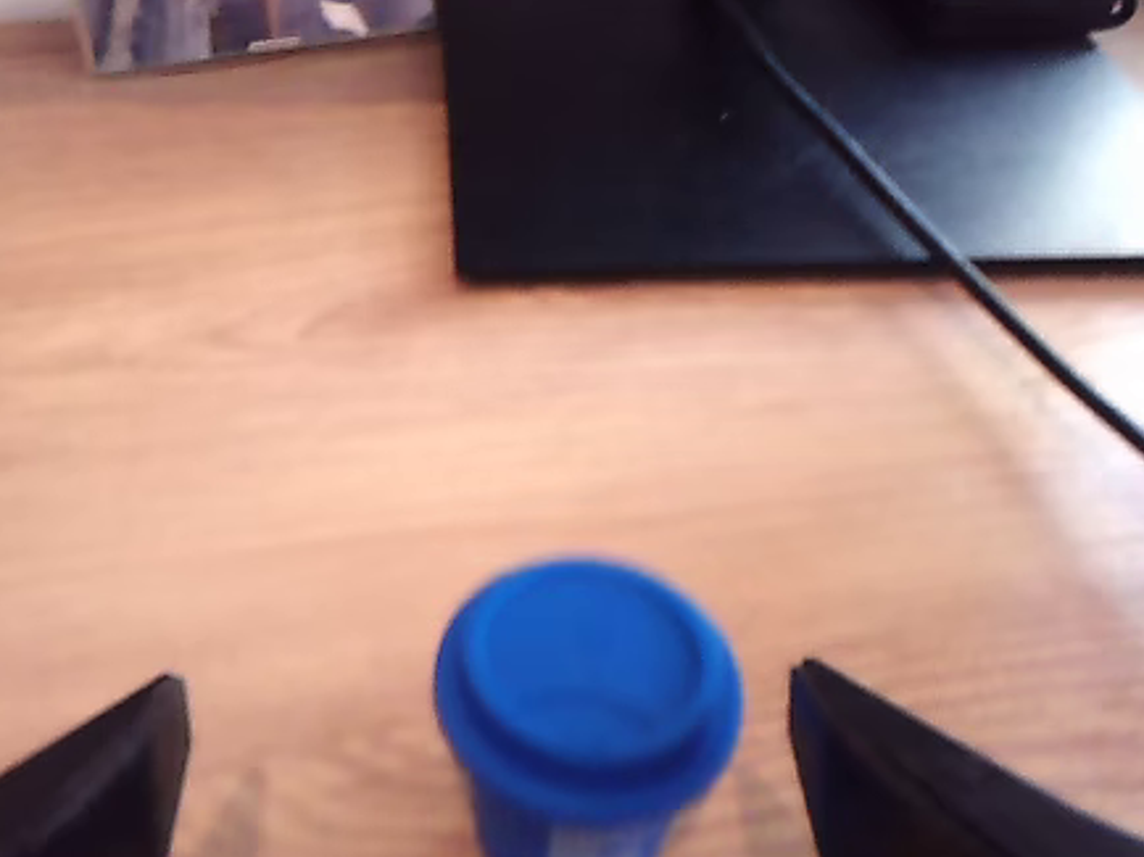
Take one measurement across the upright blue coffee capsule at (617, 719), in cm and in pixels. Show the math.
Real size ≈ 3.2 cm
Opposite edges: (464, 773), (738, 678)
Apparent size = √((738 - 464)² + (773 - 678)²) = 290 px
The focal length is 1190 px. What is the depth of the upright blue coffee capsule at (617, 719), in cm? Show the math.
Depth = focal length · real size / apparent size = 1190 · 3.2 / 290 = 13.1 cm
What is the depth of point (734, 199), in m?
0.28
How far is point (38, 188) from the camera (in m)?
0.29
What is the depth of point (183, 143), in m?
0.31
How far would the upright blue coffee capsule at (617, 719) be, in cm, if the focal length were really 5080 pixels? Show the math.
Depth = focal length · real size / apparent size = 5080 · 3.2 / 290 = 56.1 cm
